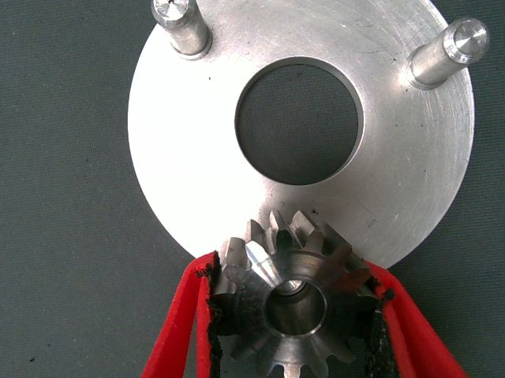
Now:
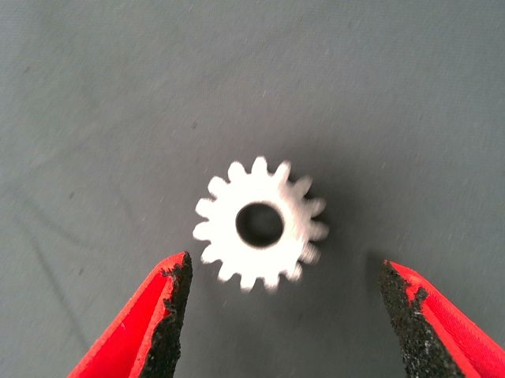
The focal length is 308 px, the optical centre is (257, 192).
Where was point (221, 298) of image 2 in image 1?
out of view
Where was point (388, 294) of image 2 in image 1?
on the gripper
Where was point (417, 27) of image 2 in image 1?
out of view
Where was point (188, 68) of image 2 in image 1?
out of view
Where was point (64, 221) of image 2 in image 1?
out of view
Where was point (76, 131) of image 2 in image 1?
out of view
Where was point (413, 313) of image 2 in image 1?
on the gripper
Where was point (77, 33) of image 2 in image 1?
out of view
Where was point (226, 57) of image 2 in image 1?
out of view
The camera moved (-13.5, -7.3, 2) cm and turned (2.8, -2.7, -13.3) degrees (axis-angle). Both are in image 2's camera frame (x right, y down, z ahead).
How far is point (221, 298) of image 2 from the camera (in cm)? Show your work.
In image 1: out of view, so can't triangulate
Depth ≈ 12.0 cm
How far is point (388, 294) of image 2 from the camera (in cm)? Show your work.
In image 1: it moves with the camera, so can't triangulate
Depth ≈ 9.6 cm
